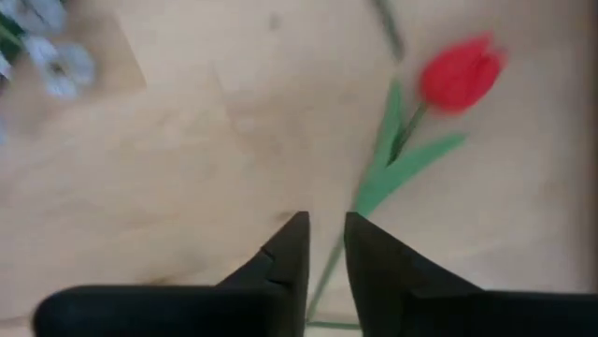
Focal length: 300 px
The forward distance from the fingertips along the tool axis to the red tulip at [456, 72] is one hundred six millimetres.
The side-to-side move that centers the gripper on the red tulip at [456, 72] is eighty-nine millimetres right.
